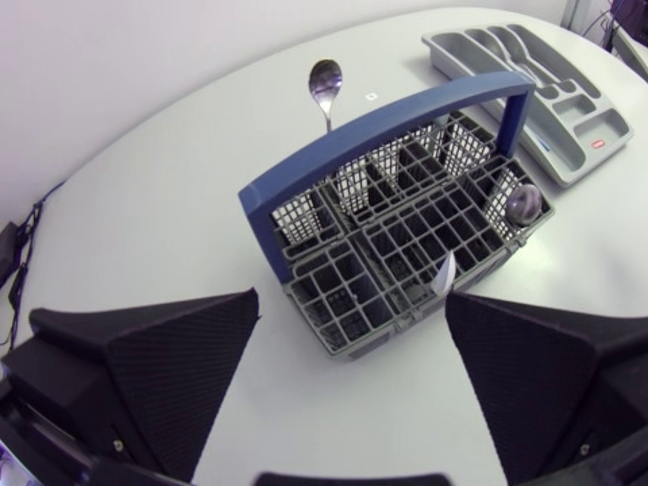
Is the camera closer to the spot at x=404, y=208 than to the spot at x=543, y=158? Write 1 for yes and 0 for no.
1
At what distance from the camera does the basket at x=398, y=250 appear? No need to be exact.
about 210 mm
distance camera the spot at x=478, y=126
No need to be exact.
about 245 mm
